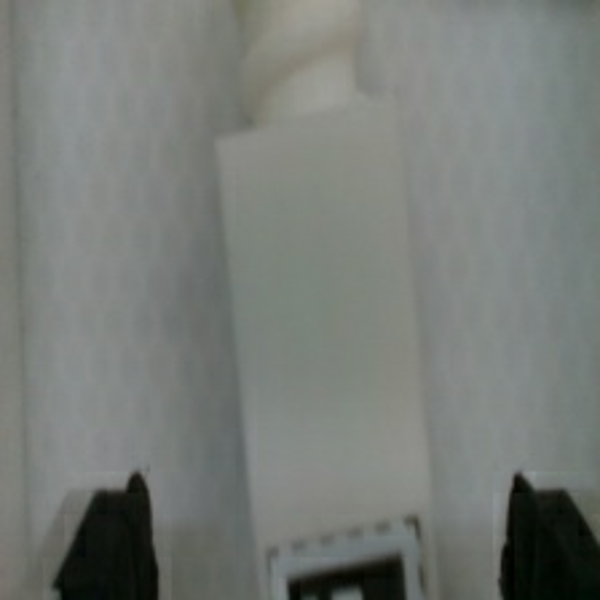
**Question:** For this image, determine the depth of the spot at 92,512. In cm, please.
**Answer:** 7.6 cm

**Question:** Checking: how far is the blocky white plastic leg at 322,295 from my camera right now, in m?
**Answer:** 0.071 m

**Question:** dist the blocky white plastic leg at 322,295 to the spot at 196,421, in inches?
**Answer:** 1.8 in

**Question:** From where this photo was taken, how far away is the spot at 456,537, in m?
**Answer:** 0.104 m

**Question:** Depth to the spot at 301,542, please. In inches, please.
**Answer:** 2.8 in

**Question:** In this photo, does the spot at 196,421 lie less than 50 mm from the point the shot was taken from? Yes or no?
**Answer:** No

